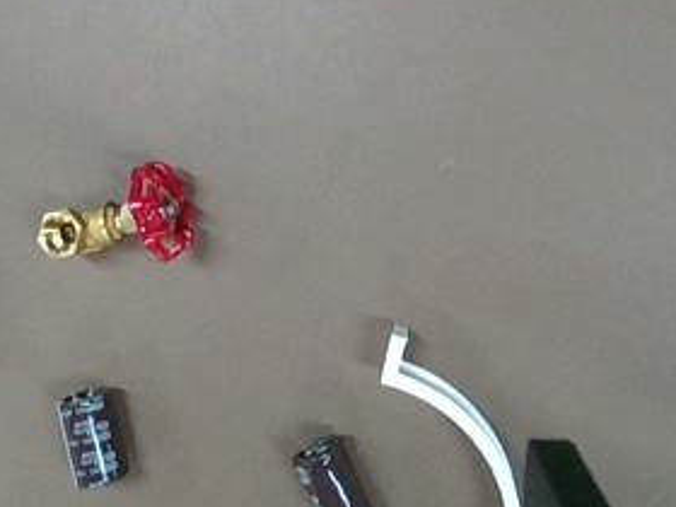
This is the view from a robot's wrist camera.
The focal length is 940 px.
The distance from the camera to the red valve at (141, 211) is 459 millimetres.
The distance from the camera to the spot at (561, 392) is 494 millimetres.
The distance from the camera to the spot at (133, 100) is 500 millimetres.
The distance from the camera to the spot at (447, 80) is 479 millimetres.
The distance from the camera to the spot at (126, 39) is 496 millimetres.
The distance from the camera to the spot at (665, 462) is 493 millimetres.
